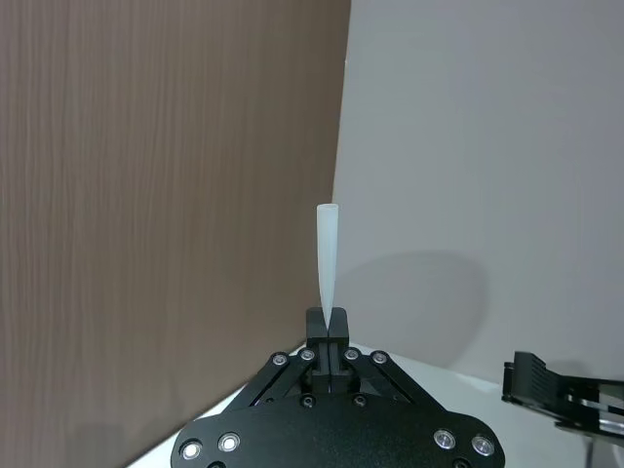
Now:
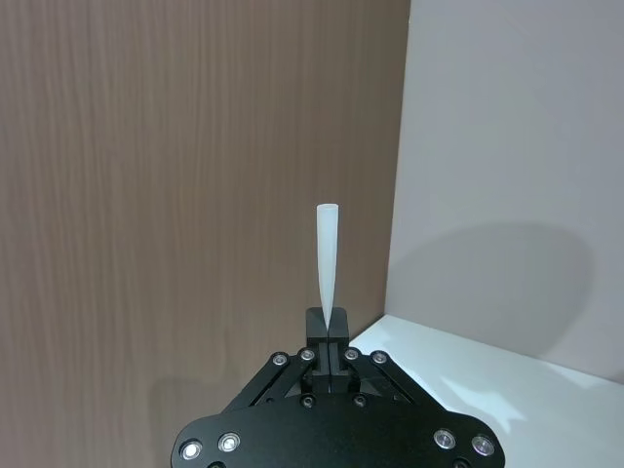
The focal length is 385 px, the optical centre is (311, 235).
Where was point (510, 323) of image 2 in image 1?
[425, 338]
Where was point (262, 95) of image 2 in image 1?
[212, 135]
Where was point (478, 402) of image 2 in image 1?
hidden
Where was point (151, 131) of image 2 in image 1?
[115, 163]
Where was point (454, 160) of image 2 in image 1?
[379, 195]
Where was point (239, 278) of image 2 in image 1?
[184, 293]
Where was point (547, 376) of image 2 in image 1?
[453, 384]
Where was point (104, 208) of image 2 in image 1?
[71, 227]
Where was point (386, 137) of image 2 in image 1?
[321, 173]
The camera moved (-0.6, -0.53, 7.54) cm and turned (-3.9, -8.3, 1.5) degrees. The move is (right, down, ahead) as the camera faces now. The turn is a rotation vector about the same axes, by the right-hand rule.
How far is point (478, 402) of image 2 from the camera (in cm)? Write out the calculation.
Match in image 1: hidden, so can't triangulate
Depth ≈ 55.8 cm
